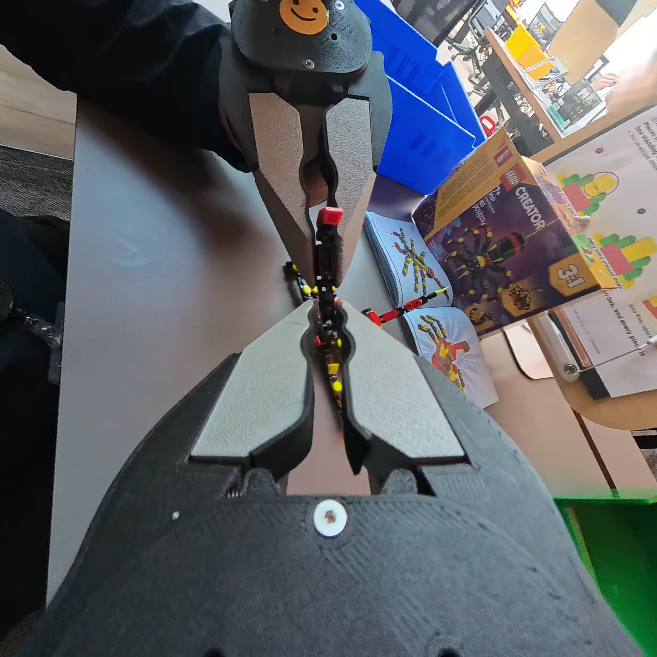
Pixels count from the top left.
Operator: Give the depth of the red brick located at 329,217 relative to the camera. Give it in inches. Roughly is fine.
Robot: 5 inches.
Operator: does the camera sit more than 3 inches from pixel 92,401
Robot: Yes.
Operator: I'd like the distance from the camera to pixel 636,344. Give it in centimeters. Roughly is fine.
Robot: 29 centimeters.
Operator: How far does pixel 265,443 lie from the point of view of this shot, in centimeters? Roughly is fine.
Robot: 7 centimeters.
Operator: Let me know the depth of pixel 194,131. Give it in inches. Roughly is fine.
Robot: 9 inches.
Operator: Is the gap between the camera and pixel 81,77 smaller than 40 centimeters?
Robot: Yes.
